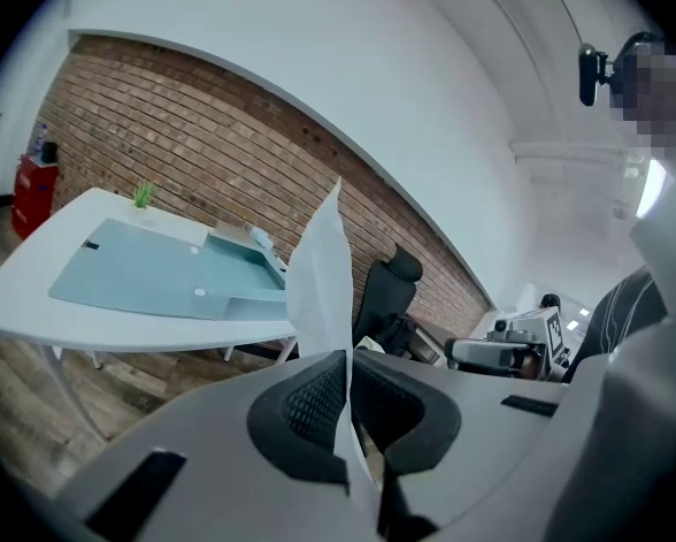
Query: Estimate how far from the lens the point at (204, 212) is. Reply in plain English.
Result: The point at (204, 212) has a depth from the camera of 71.3 centimeters.
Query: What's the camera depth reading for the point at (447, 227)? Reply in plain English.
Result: The distance between the lens and the point at (447, 227) is 108.6 centimeters.
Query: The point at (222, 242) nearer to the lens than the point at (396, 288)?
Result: yep
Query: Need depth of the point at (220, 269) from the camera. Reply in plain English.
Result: The distance between the lens and the point at (220, 269) is 41.2 centimeters.
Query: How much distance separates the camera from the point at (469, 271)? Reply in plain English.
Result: The depth of the point at (469, 271) is 145.1 centimeters.
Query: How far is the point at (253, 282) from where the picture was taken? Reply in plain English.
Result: The camera's distance to the point at (253, 282) comes out to 46.6 centimeters.
